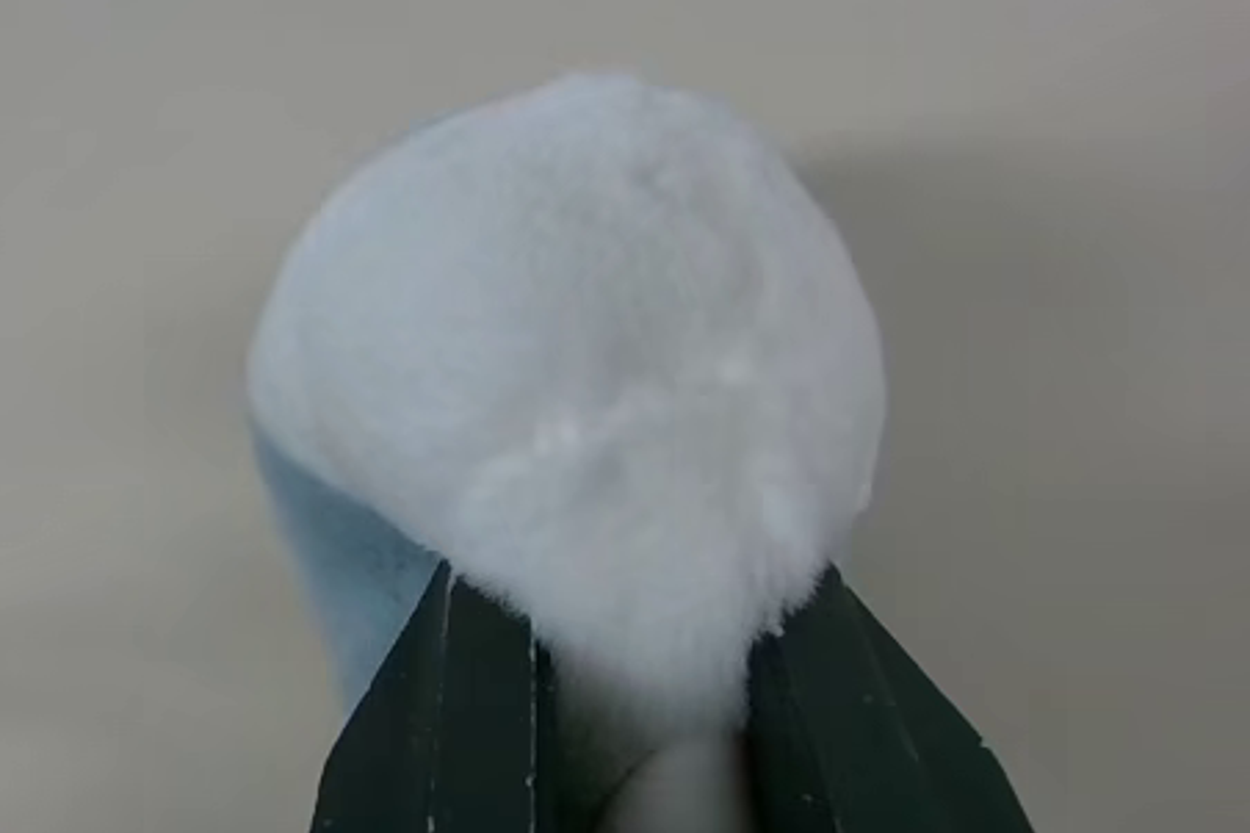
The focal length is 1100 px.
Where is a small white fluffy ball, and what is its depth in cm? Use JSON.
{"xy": [582, 388], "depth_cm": 7.2}
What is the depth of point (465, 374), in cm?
7.4
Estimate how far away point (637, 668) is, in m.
0.069
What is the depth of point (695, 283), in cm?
7.4
